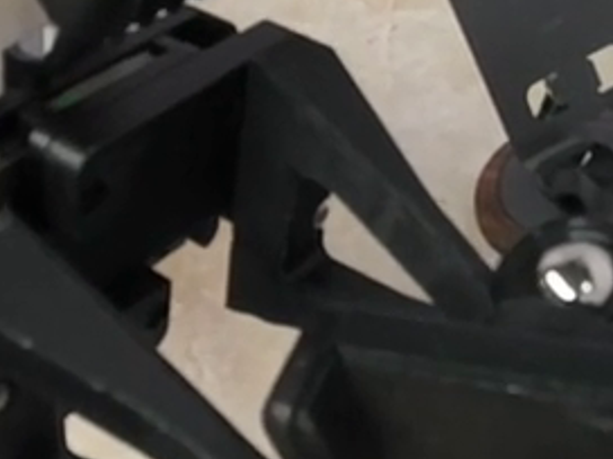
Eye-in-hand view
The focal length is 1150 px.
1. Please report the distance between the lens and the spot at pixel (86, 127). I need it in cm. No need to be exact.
roughly 21 cm
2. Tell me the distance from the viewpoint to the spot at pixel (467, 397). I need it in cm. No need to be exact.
roughly 17 cm
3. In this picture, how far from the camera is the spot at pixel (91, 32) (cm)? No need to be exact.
roughly 18 cm
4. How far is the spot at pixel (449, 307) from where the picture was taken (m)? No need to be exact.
roughly 0.23 m
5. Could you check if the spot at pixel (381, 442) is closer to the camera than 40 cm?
yep
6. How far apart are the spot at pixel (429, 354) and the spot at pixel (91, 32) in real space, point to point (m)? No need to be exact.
roughly 0.07 m
